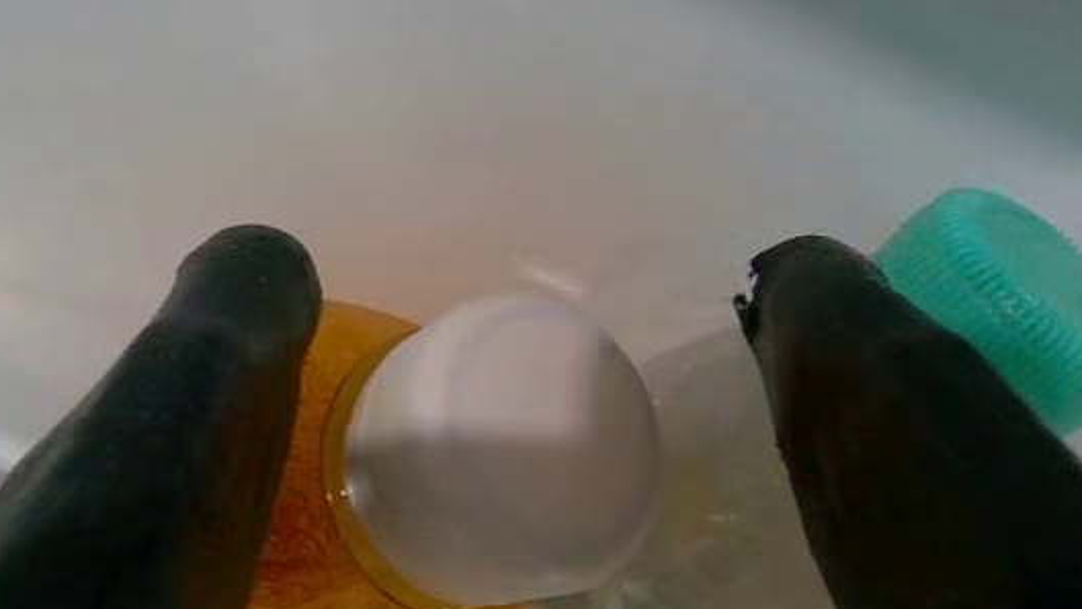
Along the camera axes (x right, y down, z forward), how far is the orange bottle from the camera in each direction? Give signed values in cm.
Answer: [-0.8, 3.8, 9.7]
